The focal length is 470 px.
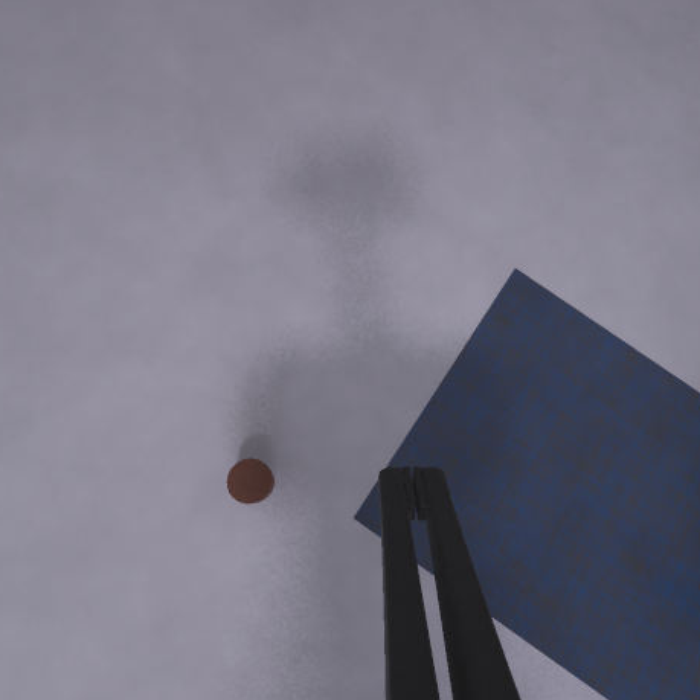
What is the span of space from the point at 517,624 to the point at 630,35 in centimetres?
49.7

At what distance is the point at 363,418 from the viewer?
30.1 centimetres

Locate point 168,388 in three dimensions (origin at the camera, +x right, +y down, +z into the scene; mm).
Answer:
(-113, 25, 293)

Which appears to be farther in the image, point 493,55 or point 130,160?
point 493,55

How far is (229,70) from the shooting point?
1.213 ft

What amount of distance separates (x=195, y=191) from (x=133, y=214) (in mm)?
45

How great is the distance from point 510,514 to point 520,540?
1.7 cm

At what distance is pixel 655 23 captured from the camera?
441 mm

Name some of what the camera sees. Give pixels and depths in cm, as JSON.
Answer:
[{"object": "cylinder", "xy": [250, 481], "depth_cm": 25.0}]

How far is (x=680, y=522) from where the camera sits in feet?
0.995

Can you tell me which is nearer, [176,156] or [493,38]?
[176,156]

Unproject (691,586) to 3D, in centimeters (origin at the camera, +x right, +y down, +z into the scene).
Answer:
(22.0, 15.3, 29.1)

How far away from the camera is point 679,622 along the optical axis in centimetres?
28.4

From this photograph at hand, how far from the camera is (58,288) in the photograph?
0.996 ft

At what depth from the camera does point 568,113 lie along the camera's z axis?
15.64 inches

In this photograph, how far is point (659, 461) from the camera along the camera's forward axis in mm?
314

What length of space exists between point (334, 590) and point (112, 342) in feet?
0.671
